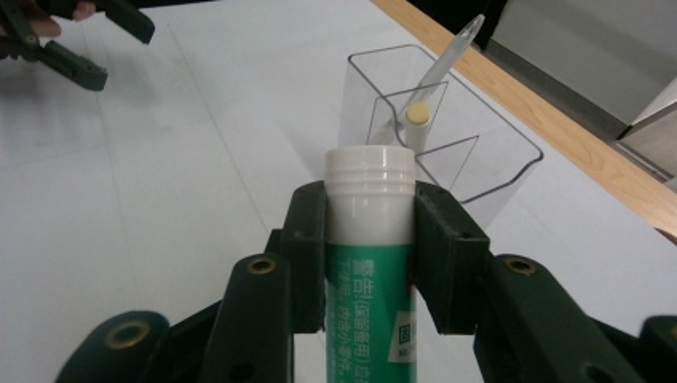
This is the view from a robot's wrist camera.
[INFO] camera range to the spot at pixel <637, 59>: 130 centimeters
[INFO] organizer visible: True
